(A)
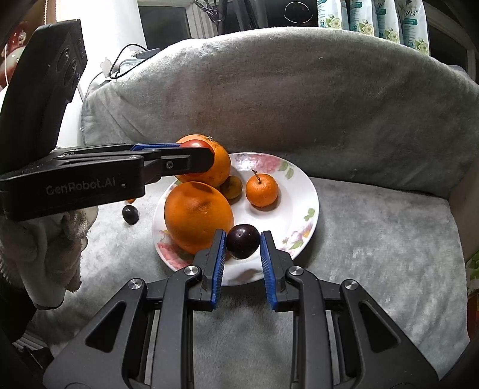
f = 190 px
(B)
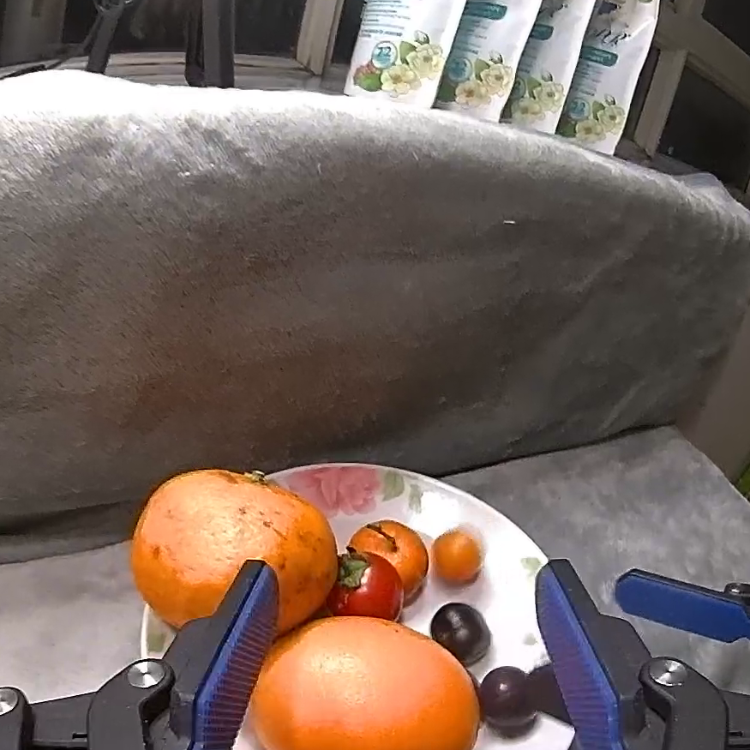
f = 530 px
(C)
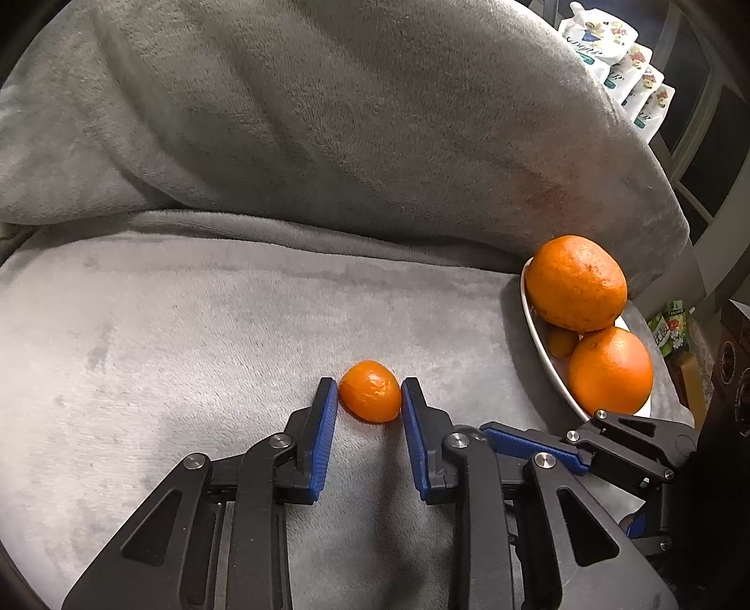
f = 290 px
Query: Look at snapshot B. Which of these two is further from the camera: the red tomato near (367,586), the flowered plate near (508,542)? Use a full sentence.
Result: Ranking the red tomato near (367,586) and the flowered plate near (508,542) by depth, the farther comes out as the flowered plate.
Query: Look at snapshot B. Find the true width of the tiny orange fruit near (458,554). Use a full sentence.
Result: To fit around the tiny orange fruit near (458,554), the fingers should spread 2.4cm.
